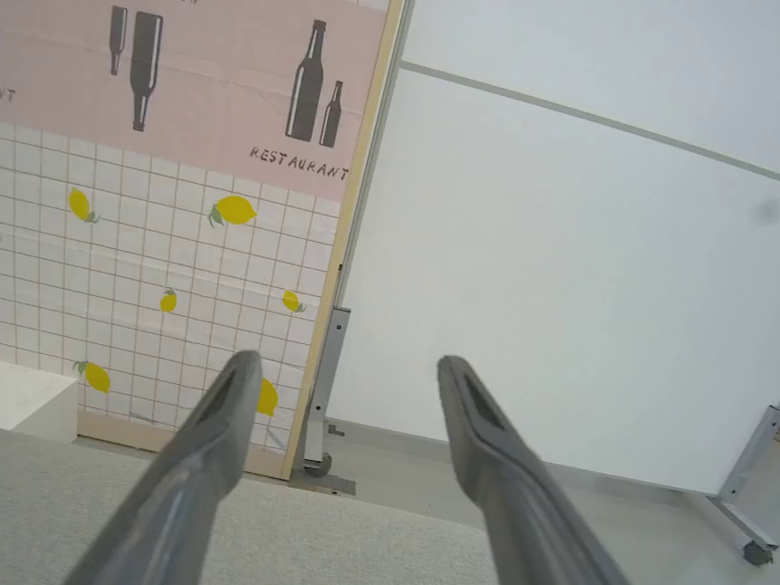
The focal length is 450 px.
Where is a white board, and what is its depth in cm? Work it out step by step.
Location: (581, 256)
Opposite edges: (551, 462), (640, 137)
Size in the image = sqrt((640 - 551)^2 + (462 - 137)^2) = 337 px
Actual size ≈ 79.4 cm
Distance from the camera = focal length * actual size / size in the image = 450 * 79.4 / 337 = 106.0 cm
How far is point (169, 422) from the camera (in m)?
0.961
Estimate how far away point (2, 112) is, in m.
0.772
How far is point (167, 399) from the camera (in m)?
0.944
